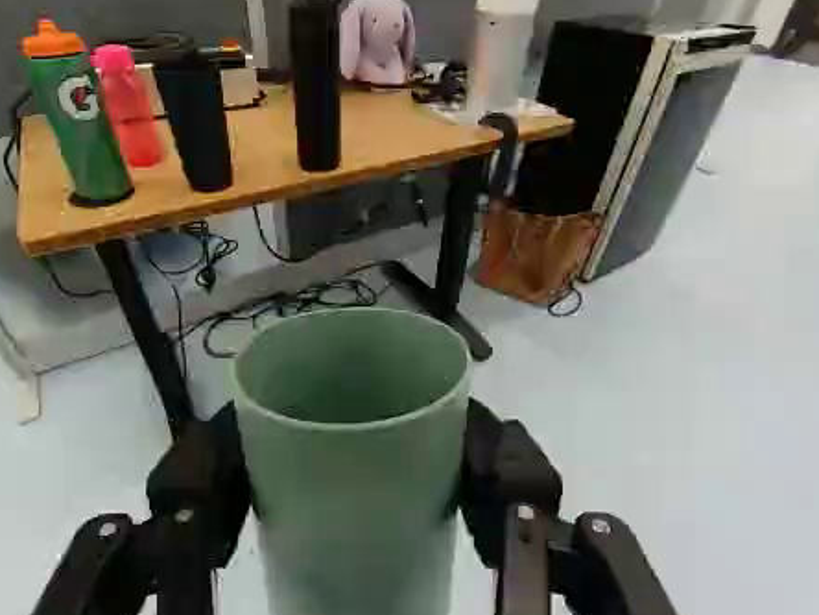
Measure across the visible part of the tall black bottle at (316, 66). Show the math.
Actual size ≈ 7.3 cm
Edge pixels: (291, 65), (339, 68)
Size in the image = √((339 - 291)² + (68 - 65)²) = 48 px
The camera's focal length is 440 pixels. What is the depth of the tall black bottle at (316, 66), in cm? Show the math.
Depth = focal length · actual size / size in the image = 440 · 7.3 / 48 = 66.9 cm
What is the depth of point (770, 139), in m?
2.985
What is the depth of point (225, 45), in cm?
106.1
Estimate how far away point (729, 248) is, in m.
1.927
